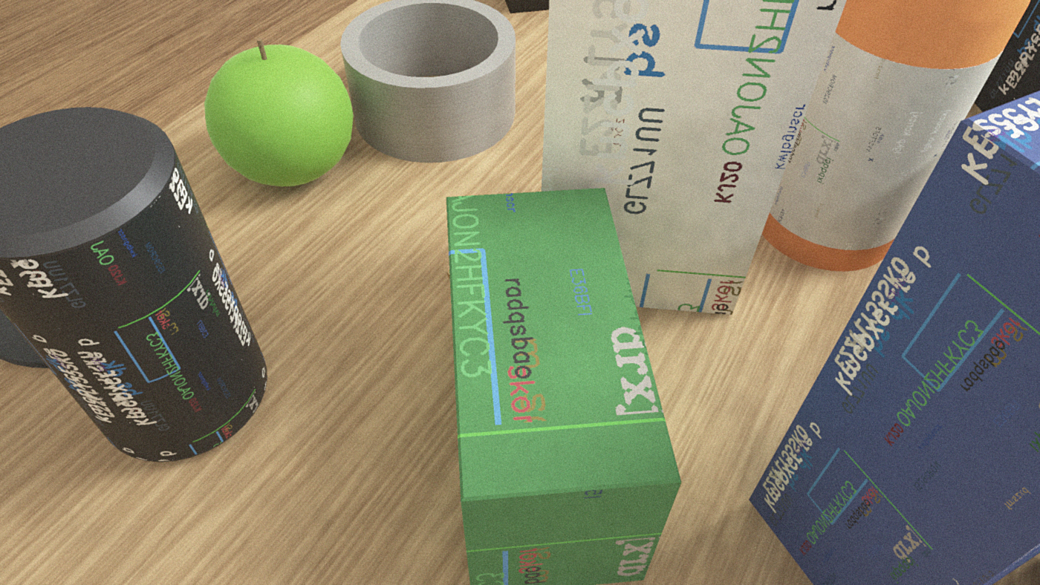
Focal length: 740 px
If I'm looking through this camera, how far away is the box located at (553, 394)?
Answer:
0.219 m.
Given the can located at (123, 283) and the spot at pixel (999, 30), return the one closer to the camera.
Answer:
The can located at (123, 283).
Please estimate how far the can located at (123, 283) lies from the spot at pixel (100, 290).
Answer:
0.006 m.
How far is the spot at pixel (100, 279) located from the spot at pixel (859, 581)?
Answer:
0.247 m.
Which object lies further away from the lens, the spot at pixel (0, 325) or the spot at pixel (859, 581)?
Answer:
The spot at pixel (0, 325).
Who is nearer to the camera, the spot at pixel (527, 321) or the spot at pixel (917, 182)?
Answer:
The spot at pixel (527, 321).
